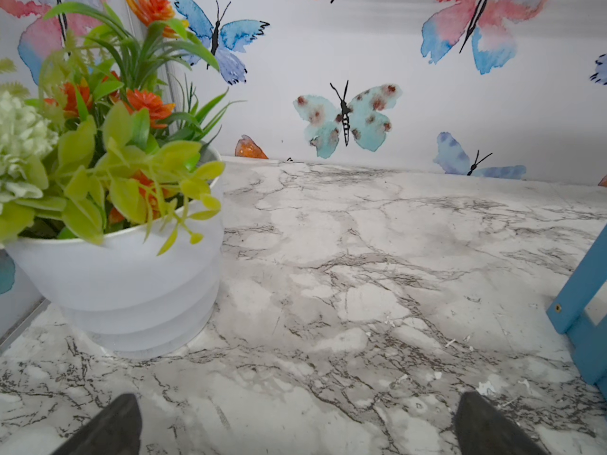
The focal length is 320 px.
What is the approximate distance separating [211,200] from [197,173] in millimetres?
13

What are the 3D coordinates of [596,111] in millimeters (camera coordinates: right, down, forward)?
(372, -139, 420)

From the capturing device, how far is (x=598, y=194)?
16.80 inches

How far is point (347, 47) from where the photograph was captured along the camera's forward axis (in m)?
0.421

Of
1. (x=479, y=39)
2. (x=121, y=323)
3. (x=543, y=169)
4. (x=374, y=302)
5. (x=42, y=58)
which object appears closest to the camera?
(x=121, y=323)

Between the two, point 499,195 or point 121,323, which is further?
point 499,195

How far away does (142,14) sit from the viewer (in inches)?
6.14

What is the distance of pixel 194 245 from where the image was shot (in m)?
0.173

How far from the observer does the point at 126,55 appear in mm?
165

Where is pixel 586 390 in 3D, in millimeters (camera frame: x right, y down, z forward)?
(185, 100, 217)

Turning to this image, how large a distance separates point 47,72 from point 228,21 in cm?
32.8

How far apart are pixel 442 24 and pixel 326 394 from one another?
41.2cm

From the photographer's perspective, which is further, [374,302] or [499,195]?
[499,195]

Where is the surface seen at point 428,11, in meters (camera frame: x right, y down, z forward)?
(0.151, -0.245, 0.390)

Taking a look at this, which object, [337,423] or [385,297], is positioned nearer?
[337,423]

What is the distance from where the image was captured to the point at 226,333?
0.793 ft

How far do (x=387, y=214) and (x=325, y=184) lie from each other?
3.60 inches

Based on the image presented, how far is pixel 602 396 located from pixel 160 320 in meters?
0.285

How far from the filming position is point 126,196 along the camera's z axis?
13.0cm

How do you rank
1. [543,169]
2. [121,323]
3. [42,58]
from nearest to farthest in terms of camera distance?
[121,323]
[42,58]
[543,169]

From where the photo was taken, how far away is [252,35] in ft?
1.413

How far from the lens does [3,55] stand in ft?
0.911

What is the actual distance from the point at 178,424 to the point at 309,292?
13.0 cm
